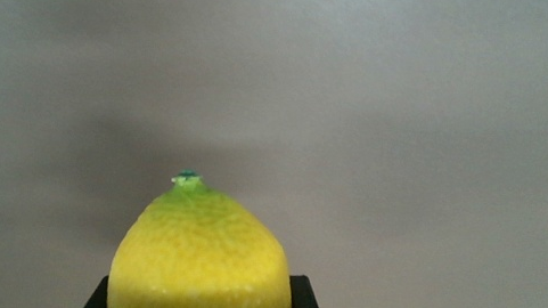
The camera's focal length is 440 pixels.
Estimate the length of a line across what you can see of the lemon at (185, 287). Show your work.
Physical size ≈ 5.3 cm
Endpoints: (108, 287), (288, 287)
Apparent size = 288 - 108 = 180 px
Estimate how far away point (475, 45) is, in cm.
24.6
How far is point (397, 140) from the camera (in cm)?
26.5
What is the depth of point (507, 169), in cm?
27.2
